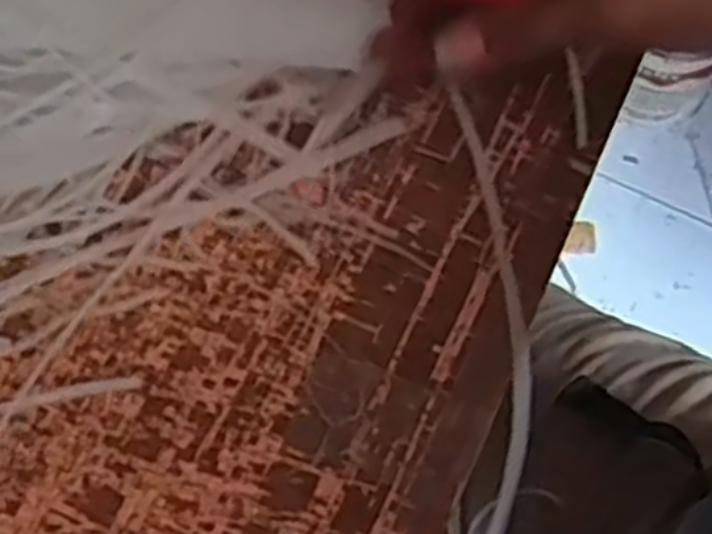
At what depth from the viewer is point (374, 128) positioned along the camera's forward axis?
481mm

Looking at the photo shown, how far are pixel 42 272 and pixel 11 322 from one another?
0.084 feet

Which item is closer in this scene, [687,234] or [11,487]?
[11,487]

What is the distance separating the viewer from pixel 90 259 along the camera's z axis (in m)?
0.47

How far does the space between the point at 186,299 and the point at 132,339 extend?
2.9 centimetres

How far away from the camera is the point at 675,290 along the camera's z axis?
4.648 ft

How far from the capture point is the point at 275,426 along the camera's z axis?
44.6 cm

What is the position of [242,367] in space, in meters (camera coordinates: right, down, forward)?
(-0.049, 0.044, 0.458)

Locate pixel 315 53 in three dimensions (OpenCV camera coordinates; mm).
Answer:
(-17, -91, 455)

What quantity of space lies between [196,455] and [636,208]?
1.13 meters

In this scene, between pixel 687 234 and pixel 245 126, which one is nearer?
pixel 245 126

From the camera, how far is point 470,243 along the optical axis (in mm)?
477

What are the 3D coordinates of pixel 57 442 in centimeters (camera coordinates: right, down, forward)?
(-12.5, 7.4, 44.6)

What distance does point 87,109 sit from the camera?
0.47 meters

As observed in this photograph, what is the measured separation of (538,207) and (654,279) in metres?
1.00

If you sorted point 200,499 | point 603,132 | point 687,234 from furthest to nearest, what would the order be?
point 687,234, point 603,132, point 200,499

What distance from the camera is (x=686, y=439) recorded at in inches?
23.76

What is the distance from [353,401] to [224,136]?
131mm

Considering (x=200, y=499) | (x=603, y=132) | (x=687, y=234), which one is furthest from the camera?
(x=687, y=234)

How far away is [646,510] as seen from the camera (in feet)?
1.95

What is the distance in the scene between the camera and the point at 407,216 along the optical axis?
18.85 inches

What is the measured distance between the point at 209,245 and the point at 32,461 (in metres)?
0.12
